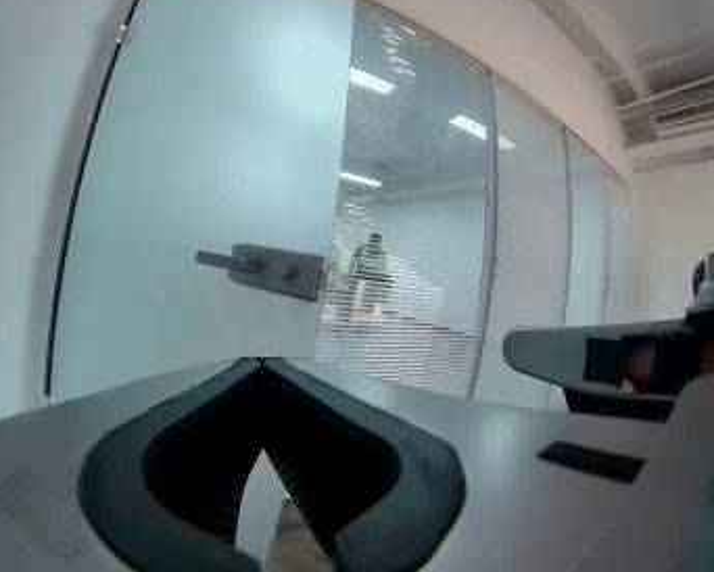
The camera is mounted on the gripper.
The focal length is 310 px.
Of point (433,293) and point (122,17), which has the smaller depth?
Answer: Point (122,17) sits closer.
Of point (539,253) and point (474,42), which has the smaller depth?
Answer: Point (474,42) sits closer.
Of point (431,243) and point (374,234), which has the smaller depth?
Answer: Point (374,234) sits closer.
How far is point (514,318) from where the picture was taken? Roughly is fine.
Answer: Roughly 2.1 m.
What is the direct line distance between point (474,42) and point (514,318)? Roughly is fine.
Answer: ~1.7 m
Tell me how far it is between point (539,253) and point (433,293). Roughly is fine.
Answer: The distance is about 1.1 m.
